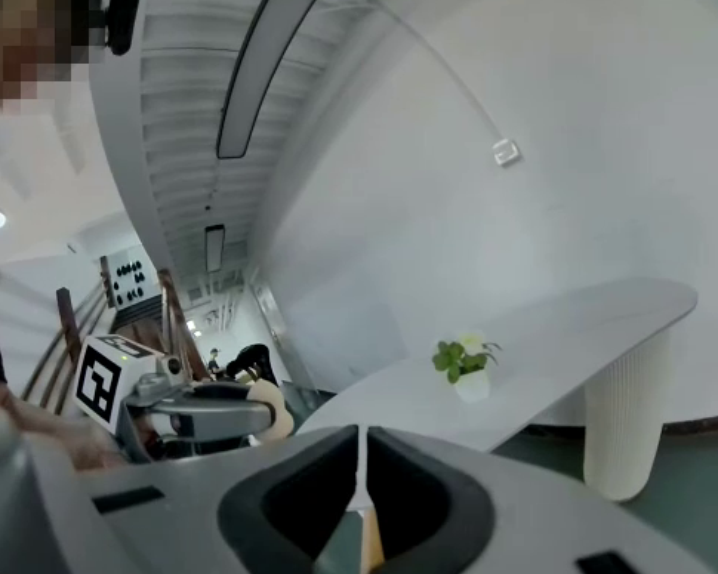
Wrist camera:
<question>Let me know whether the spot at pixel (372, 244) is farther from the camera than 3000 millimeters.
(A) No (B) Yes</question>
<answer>(A) No</answer>
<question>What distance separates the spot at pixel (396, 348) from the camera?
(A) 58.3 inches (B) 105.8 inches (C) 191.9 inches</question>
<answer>(A) 58.3 inches</answer>
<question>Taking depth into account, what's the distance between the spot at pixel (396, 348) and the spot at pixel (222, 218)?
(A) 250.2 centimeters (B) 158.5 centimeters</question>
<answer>(A) 250.2 centimeters</answer>
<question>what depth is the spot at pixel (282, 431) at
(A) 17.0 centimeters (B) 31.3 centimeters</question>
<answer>(A) 17.0 centimeters</answer>
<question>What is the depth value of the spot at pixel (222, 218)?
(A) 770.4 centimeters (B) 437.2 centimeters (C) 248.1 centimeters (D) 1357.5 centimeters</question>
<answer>(C) 248.1 centimeters</answer>
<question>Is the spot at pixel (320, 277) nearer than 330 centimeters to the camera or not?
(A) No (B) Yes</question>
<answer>(B) Yes</answer>
